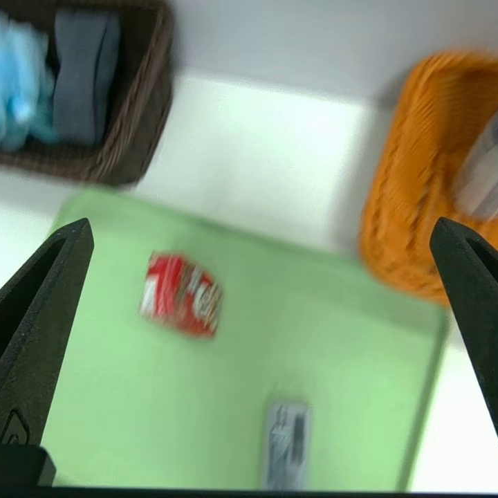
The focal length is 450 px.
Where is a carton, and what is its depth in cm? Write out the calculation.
Location: (179, 294)
Endpoints: (176, 330), (187, 259)
Size in the image = √((187 − 176)² + (330 − 259)²) = 72 px
Real size ≈ 5.5 cm
Depth = focal length × real size / size in the image = 450 × 5.5 / 72 = 34.4 cm
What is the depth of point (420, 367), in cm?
35.7
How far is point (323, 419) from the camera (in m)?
0.359
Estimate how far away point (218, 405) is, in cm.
38.1
